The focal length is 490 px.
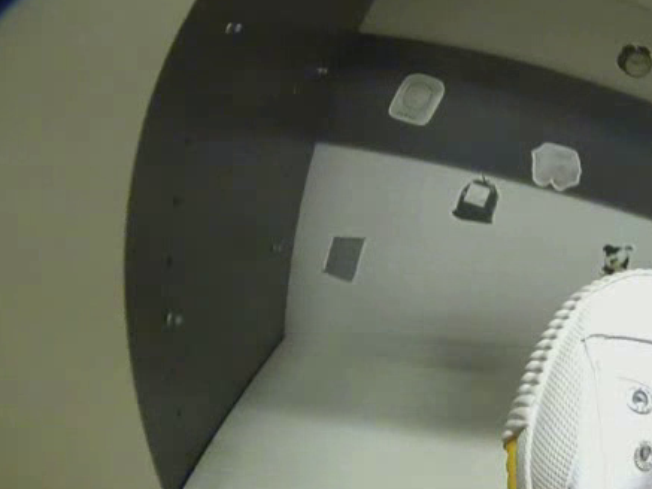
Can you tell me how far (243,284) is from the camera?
33.5cm

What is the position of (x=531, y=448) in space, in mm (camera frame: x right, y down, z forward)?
(60, 71, 124)

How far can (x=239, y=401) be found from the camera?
0.343 meters

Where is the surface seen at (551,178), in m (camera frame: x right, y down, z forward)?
(0.176, -0.067, 0.358)

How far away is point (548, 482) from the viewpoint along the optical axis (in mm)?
114

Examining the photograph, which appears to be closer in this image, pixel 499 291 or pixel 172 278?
pixel 172 278

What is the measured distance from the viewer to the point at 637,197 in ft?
1.108

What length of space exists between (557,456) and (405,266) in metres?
0.296

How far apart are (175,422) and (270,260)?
0.168 m

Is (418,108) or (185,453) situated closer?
(185,453)

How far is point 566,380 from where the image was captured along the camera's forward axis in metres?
0.131

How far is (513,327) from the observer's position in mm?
393

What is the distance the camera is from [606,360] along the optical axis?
0.130 meters

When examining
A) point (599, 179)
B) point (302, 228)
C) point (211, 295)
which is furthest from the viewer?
point (302, 228)

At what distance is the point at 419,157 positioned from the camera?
0.386 meters

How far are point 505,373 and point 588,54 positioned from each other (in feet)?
1.103

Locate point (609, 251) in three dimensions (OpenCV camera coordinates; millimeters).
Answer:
(237, 0, 354)

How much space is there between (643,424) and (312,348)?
1.123 feet

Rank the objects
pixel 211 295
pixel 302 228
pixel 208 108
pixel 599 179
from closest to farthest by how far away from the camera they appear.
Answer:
1. pixel 208 108
2. pixel 211 295
3. pixel 599 179
4. pixel 302 228

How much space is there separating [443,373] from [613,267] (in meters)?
0.188

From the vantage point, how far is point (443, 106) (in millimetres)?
372

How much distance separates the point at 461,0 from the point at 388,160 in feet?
0.548

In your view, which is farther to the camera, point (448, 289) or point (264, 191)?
point (448, 289)
